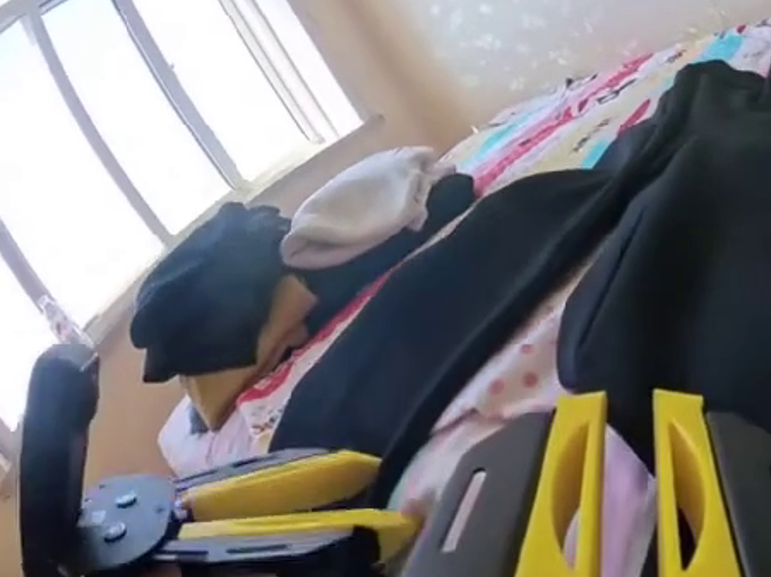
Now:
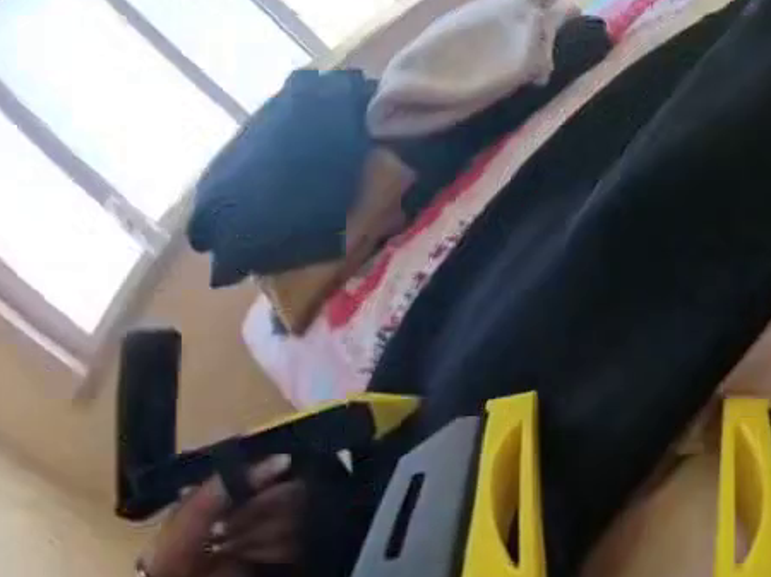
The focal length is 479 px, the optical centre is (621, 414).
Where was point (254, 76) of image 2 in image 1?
[180, 203]
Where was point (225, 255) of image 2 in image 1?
[157, 353]
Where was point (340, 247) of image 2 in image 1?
[253, 355]
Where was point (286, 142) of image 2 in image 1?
[219, 258]
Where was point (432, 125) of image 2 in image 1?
[331, 260]
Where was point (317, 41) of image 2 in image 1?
[237, 174]
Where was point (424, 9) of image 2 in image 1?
[329, 157]
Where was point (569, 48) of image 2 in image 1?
[441, 202]
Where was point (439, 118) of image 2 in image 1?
[337, 255]
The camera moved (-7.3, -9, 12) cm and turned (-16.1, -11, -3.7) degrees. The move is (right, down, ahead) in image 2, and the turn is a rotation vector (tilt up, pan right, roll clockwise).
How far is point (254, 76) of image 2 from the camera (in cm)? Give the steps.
Same point in image 1: (180, 203)
Lens distortion: too large to triangulate
Depth ≈ 108.1 cm
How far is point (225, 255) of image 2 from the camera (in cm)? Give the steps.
Same point in image 1: (157, 353)
Lens distortion: too large to triangulate
Depth ≈ 46.0 cm
